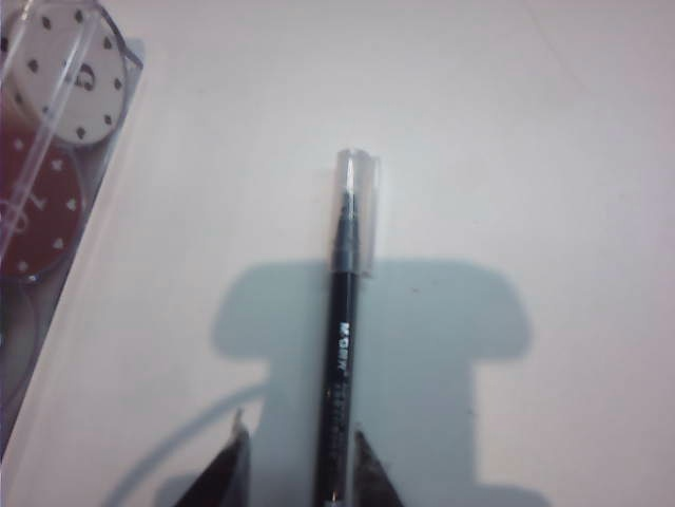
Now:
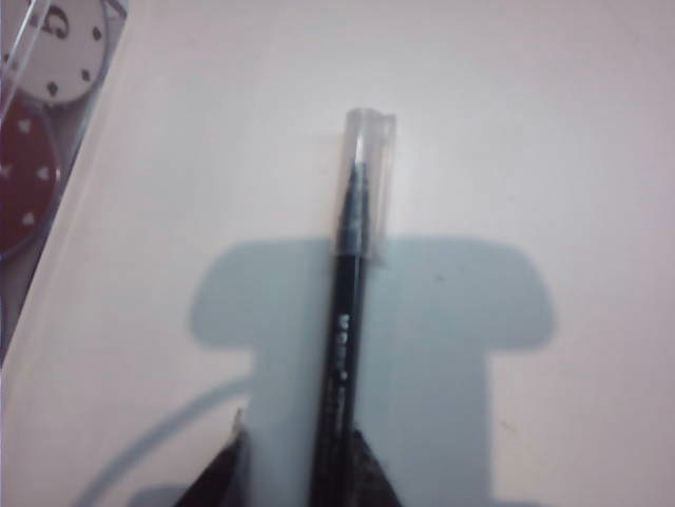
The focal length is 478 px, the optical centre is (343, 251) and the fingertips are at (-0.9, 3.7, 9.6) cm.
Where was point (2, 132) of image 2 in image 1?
[40, 171]
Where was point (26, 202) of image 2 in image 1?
[57, 229]
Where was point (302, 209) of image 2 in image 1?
[300, 234]
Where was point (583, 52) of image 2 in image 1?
[536, 97]
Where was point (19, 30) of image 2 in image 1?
[56, 86]
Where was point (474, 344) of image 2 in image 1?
[459, 354]
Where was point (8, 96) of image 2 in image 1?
[46, 141]
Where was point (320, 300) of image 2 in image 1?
[319, 311]
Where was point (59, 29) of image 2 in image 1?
[87, 82]
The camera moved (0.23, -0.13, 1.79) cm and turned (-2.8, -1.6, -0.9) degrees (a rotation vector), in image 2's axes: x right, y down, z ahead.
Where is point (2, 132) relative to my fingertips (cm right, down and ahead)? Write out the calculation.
In image 1: (40, 171)
Lens distortion: small
With the camera's turn undone = (40, 171) rotated by (2.8, 1.6, 0.9) degrees = (57, 144)
Shift in x = 57 - 2 = 55 px
Pixels from centre = 57 - 343 = -286 px
Depth = (focal length * move right - pixels from centre * move ahead) / shift = (478 * 0.23 - (-286) * 1.79) / 55 = (109.94 - (-511.94)) / 55 = 621.88 / 55 = 11.3 cm
Right of the camera = (x - centre x) * depth / focal length = (2 - 343) * 11.3 / 478 = -8.1 cm
Down from the camera = (y - centre y) * depth / focal length = (132 - 251) * 11.3 / 478 = -2.8 cm
Offset = (right, down, depth) - fingertips = (-8.1, -2.8, 11.3) - (-0.9, 3.7, 9.6) = (-7.2, -6.5, 1.7) cm
Between the fingers? no
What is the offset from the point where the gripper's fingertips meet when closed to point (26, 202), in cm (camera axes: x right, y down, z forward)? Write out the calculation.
In image 1: (57, 229)
Lens distortion: small
With the camera's turn undone = (57, 229) rotated by (2.8, 1.6, 0.9) degrees = (74, 202)
Shift in x = 74 - 26 = 48 px
Pixels from centre = 74 - 343 = -269 px
Depth = (focal length * move right - pixels from centre * move ahead) / shift = (478 * 0.23 - (-269) * 1.79) / 48 = (109.94 - (-481.51)) / 48 = 591.45 / 48 = 12.3 cm
Right of the camera = (x - centre x) * depth / focal length = (26 - 343) * 12.3 / 478 = -8.2 cm
Down from the camera = (y - centre y) * depth / focal length = (202 - 251) * 12.3 / 478 = -1.3 cm
Offset = (right, down, depth) - fingertips = (-8.2, -1.3, 12.3) - (-0.9, 3.7, 9.6) = (-7.3, -5.0, 2.7) cm
Between the fingers? no
